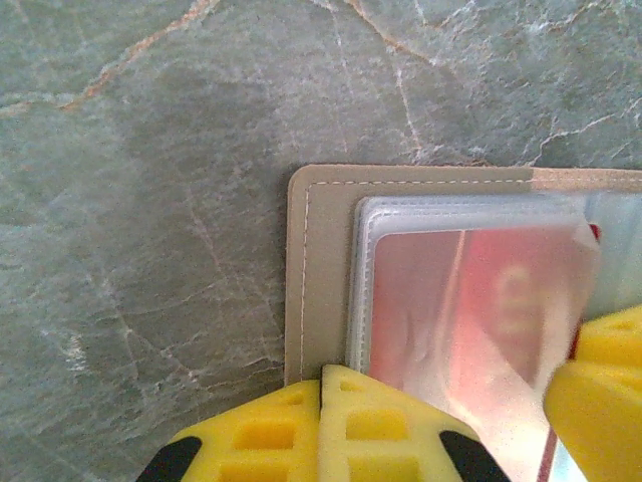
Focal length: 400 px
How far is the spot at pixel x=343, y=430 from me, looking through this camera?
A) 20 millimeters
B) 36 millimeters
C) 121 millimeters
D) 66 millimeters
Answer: D
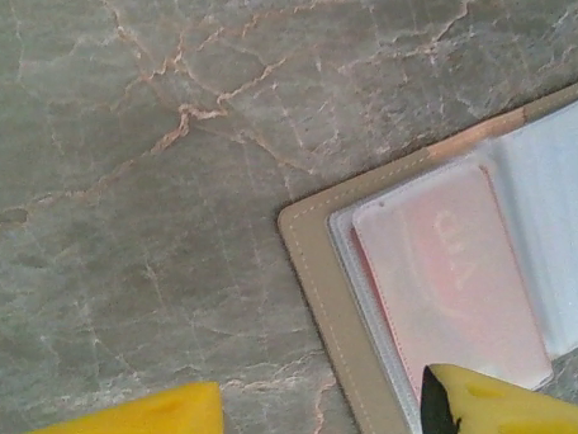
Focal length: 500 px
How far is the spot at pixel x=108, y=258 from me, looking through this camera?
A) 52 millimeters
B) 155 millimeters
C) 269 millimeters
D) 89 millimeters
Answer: B
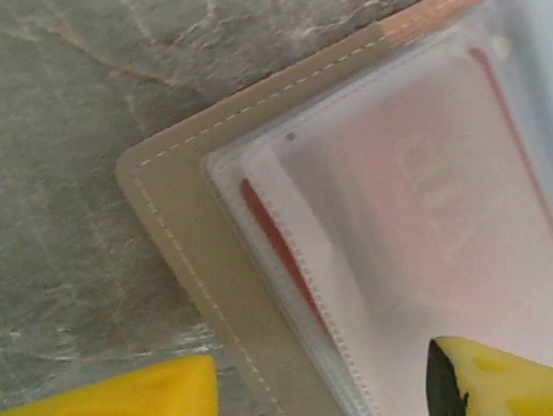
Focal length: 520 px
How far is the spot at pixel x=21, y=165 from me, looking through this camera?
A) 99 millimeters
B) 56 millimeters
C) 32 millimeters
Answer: A
